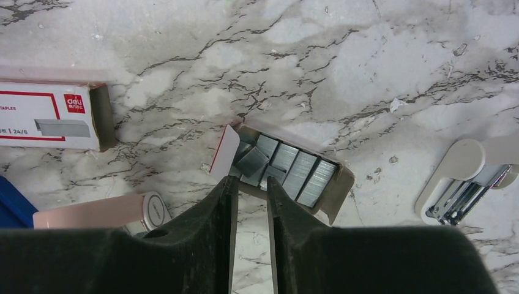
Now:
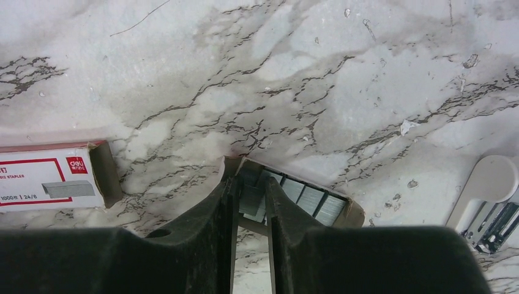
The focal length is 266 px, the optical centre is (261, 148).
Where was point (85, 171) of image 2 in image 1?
[82, 111]
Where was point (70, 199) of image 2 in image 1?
[62, 139]
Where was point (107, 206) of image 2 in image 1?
[101, 150]
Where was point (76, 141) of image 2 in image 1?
[74, 81]
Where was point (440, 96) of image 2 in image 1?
[430, 79]
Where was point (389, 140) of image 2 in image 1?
[378, 115]
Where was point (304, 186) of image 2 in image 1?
[298, 151]
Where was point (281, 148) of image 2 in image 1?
[279, 111]
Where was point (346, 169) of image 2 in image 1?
[336, 139]
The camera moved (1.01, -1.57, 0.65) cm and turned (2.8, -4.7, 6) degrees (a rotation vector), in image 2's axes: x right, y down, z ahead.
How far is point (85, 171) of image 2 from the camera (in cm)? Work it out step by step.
In image 1: (82, 111)
Lens distortion: small
Without the rotation = (82, 111) rotated by (-2.8, 4.7, -6) degrees = (111, 142)
Shift in y = 142 − 171 = -29 px
Pixels from centre = 142 − 148 = -6 px
Depth = (focal length × move down − pixels from centre × move ahead) / shift = (266 × (-1.57) − (-6) × 0.65) / (-29) = (-417.62 − (-3.9)) / (-29) = -413.72 / (-29) = 14.3 cm
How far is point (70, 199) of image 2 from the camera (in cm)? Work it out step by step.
In image 1: (62, 139)
Lens distortion: small
Without the rotation = (62, 139) rotated by (-2.8, 4.7, -6) degrees = (95, 171)
Shift in y = 171 − 199 = -28 px
Pixels from centre = 171 − 148 = 23 px
Depth = (focal length × move down − pixels from centre × move ahead) / shift = (266 × (-1.57) − 23 × 0.65) / (-28) = (-417.62 − 14.95) / (-28) = -432.57 / (-28) = 15.4 cm
